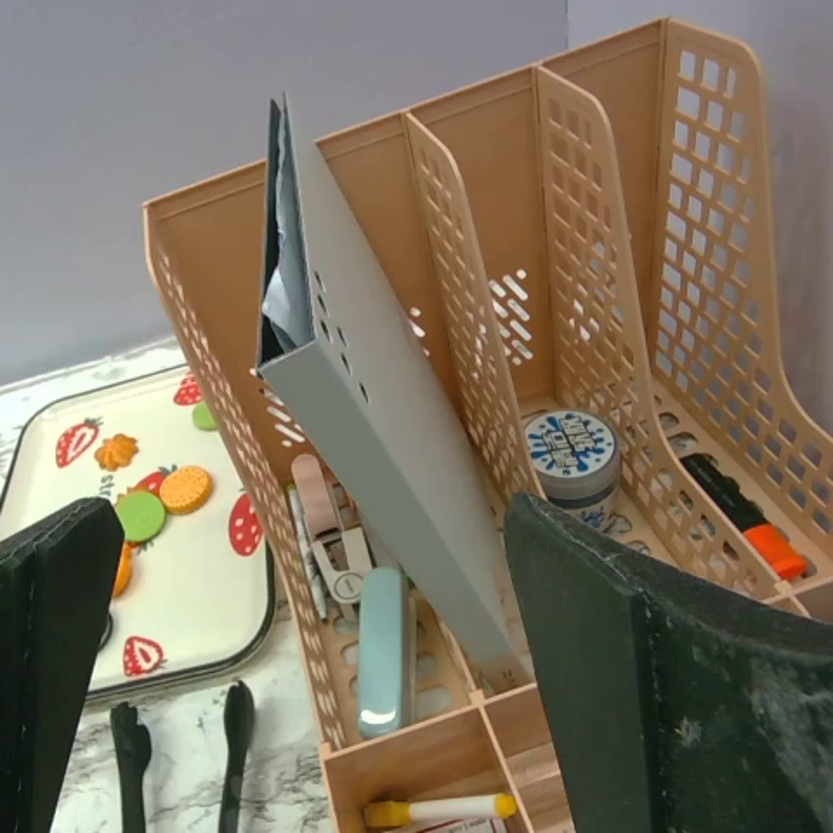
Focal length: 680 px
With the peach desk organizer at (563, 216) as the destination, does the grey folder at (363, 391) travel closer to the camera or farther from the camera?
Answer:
farther
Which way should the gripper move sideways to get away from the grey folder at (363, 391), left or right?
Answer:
left
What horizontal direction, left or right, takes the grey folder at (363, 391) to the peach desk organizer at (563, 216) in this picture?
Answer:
right
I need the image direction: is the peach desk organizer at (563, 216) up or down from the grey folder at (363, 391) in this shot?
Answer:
up
